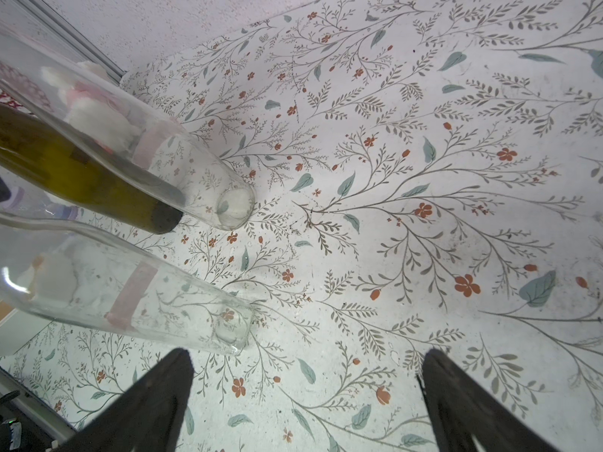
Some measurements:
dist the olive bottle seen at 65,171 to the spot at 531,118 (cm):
51
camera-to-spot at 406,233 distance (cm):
26
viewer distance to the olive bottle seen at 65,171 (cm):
30
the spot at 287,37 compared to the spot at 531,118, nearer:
spot at 531,118
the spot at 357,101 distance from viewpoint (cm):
35
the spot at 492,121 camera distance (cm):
26
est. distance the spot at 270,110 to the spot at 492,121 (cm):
31
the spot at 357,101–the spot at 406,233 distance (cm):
19
